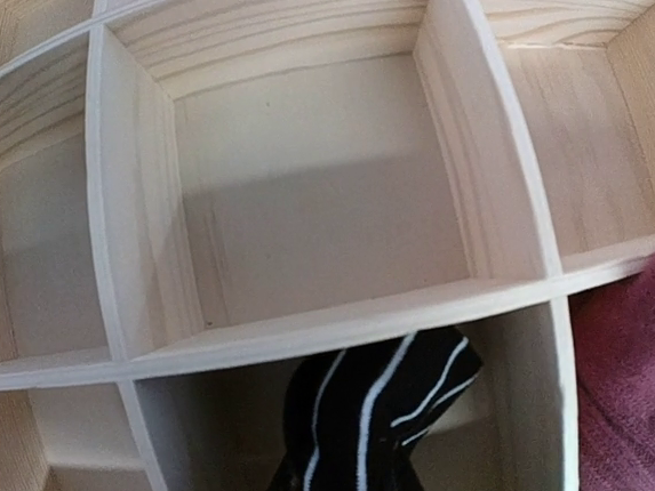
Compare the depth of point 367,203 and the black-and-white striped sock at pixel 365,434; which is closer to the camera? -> the black-and-white striped sock at pixel 365,434
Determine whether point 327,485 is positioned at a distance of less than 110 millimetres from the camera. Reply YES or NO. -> YES
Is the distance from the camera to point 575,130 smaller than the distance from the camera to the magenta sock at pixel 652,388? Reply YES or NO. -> NO
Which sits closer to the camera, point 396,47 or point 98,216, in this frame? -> point 98,216
